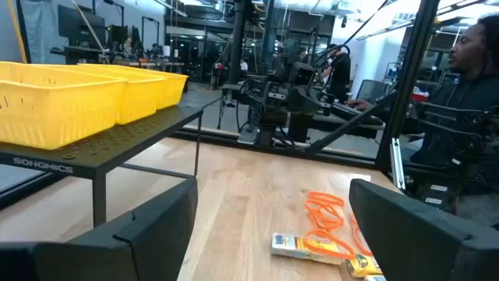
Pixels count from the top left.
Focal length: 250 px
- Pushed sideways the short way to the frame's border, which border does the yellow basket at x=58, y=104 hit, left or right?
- left
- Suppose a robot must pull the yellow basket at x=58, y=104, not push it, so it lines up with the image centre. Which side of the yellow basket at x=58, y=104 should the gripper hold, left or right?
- right
